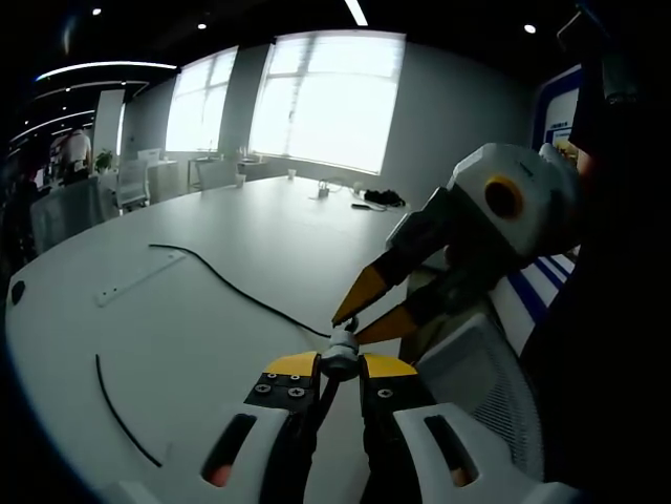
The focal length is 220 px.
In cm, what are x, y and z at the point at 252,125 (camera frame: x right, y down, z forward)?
(-121.0, -179.2, 254.7)

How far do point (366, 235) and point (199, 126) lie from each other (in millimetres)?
3885

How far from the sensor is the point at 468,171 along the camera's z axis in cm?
11.8

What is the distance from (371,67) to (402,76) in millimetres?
386

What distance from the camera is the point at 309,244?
28.52 inches

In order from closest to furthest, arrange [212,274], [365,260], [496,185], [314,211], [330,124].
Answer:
[496,185] < [212,274] < [365,260] < [314,211] < [330,124]

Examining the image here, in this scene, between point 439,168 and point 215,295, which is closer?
point 215,295

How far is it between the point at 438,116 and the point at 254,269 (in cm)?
225.6

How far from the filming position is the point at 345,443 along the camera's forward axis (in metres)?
0.207

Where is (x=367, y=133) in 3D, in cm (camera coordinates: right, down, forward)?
(31.4, -132.8, 218.4)

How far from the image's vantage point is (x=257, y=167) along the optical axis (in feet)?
8.538

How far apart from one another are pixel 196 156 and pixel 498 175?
425.2cm

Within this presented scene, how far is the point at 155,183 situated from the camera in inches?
95.72

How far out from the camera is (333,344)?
0.121 m

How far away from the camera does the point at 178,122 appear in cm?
296.6

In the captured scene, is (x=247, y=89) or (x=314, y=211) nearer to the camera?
(x=314, y=211)

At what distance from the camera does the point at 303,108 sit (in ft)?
7.543

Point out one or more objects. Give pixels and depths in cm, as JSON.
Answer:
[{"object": "gland", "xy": [340, 356], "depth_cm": 10.8}]
